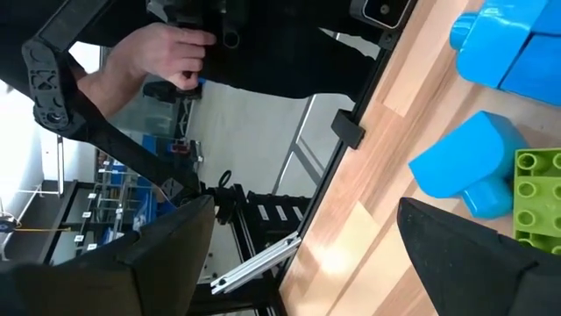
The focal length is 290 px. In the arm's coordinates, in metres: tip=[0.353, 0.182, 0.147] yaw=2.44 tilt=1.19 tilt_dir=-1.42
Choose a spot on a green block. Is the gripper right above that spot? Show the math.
Green block: at (536, 220)
Going straight down, the gripper lands at: (519, 223)
Gap right in the image ≈ 0.018 m
Gap up in the image ≈ -0.001 m
Image right, in the arm's axes = (cos(yaw), sin(yaw)) = (cos(2.44), sin(2.44)) = (-0.764, 0.645)
Image up, in the arm's axes = (-sin(yaw), cos(yaw)) = (-0.645, -0.764)
Move = gap right · image right + gap up · image up = 0.018 · (-0.764, 0.645) + (-0.001) · (-0.645, -0.764) = (-0.013, 0.012) m
New position = tip + move = (0.353, 0.182) + (-0.013, 0.012) = (0.340, 0.194) m
Distance to move = √((-0.013)² + 0.012²) = 0.018 m
Lined up (within 0.02 m)? 0.018 < 0.02, so yes
